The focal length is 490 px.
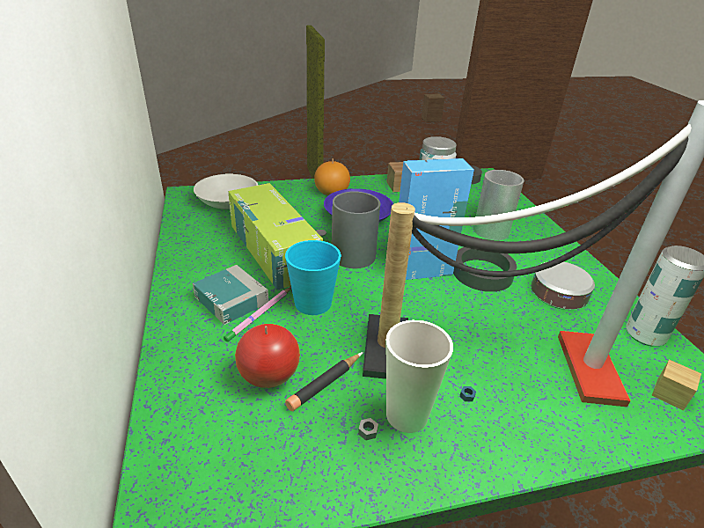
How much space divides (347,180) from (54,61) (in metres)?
0.585

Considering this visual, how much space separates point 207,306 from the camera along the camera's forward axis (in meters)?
0.680

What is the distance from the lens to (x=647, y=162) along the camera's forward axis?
0.460m

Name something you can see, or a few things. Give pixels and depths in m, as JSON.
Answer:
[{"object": "can", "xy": [563, 286], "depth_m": 0.708}, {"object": "marker", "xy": [320, 383], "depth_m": 0.565}, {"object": "cup", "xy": [413, 379], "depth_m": 0.472}]

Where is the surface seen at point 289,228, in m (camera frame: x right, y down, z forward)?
(-0.095, -0.054, 0.737)

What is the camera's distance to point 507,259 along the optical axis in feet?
2.562

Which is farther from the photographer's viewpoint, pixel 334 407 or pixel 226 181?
pixel 226 181

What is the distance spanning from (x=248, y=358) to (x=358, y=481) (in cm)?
17.3

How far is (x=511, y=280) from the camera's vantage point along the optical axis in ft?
2.476

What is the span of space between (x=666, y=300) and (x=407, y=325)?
1.177 ft

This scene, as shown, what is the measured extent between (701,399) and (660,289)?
0.139 metres

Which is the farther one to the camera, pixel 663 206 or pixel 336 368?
pixel 336 368

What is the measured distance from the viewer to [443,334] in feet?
1.641

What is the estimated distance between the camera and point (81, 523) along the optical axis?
39.1 centimetres

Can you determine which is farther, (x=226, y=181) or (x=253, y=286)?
(x=226, y=181)

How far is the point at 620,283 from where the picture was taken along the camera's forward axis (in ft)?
1.769

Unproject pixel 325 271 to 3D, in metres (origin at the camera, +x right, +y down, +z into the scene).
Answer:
(-0.035, 0.010, 0.633)

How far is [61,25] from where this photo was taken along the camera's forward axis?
462mm
